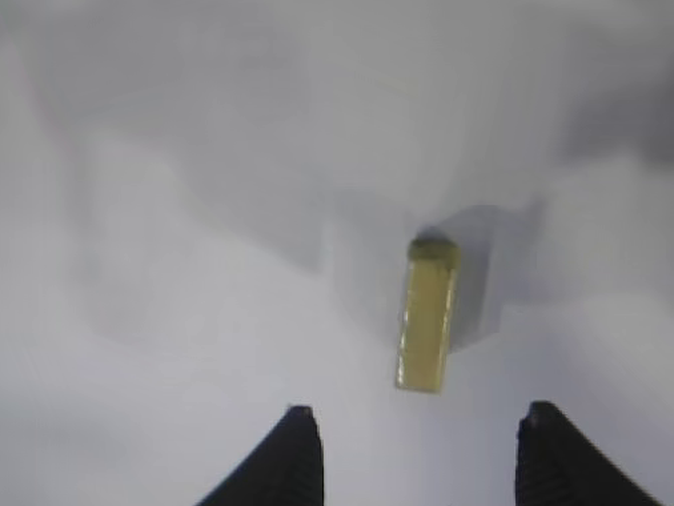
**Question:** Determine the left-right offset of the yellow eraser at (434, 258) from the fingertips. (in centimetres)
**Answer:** 0.5 cm right

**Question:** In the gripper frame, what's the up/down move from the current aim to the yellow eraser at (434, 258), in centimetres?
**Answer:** 1.8 cm up

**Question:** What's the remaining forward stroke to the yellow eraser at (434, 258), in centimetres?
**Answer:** ~3.6 cm

